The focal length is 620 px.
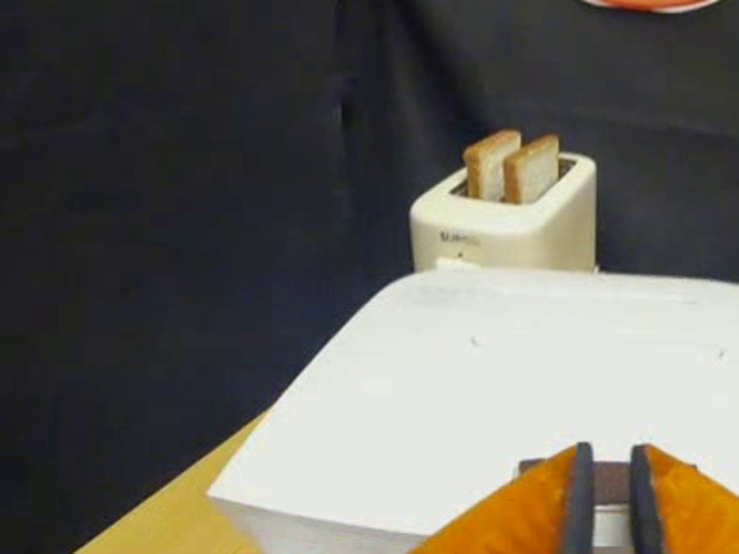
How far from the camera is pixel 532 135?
0.705 m

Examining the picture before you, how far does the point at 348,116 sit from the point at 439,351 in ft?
2.165

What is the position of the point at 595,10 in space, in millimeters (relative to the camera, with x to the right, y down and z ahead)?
(240, -352, 602)

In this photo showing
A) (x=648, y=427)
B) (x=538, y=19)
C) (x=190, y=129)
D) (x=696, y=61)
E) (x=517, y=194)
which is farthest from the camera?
(x=190, y=129)

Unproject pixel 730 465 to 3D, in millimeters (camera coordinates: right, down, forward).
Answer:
(100, 68, 150)

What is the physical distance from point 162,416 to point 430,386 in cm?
72.4

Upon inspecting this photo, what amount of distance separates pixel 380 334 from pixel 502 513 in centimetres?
14.9

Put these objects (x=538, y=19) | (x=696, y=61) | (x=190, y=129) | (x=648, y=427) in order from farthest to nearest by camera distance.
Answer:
(x=190, y=129)
(x=538, y=19)
(x=696, y=61)
(x=648, y=427)

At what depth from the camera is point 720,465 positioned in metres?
0.151

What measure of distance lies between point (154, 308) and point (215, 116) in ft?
0.933

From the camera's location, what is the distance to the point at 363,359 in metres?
0.247

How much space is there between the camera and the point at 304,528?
165mm

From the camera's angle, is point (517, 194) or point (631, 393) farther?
point (517, 194)

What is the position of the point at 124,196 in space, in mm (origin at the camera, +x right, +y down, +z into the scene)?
(-316, -96, 710)

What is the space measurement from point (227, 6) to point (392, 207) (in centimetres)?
39.8

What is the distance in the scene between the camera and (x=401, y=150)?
2.729 ft

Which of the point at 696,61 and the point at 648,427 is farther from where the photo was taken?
the point at 696,61

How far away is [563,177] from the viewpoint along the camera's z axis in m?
0.553

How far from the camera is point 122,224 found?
0.721 metres

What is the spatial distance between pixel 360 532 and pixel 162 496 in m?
0.323

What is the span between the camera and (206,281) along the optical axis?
32.21 inches

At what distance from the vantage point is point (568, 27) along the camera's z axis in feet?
2.057

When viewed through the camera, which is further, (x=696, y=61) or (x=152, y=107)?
(x=152, y=107)
